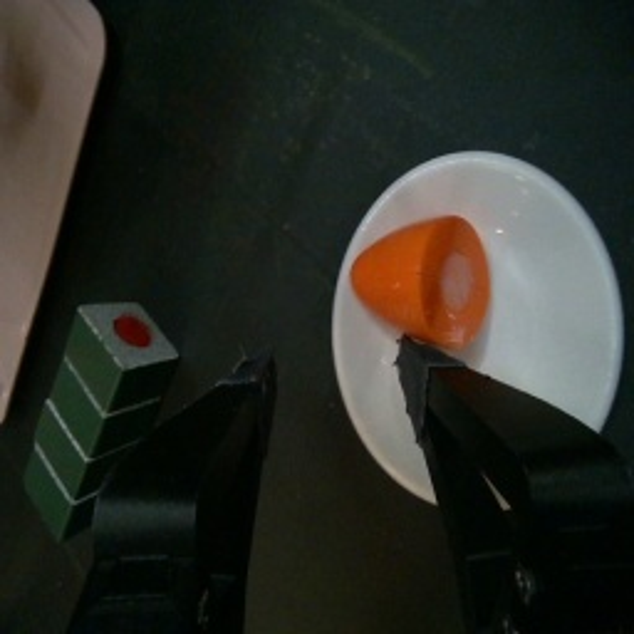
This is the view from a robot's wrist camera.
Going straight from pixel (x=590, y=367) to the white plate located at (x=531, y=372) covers 1.8cm.
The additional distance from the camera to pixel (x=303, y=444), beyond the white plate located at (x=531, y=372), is 4.2cm.
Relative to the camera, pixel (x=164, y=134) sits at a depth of 21.2cm.
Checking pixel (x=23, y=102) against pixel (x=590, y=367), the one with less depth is pixel (x=590, y=367).
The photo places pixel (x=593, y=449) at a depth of 7.4cm.
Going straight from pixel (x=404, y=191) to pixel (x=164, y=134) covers 13.8cm.
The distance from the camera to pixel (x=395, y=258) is 13.9cm.
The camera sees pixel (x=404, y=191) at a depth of 15.0cm.
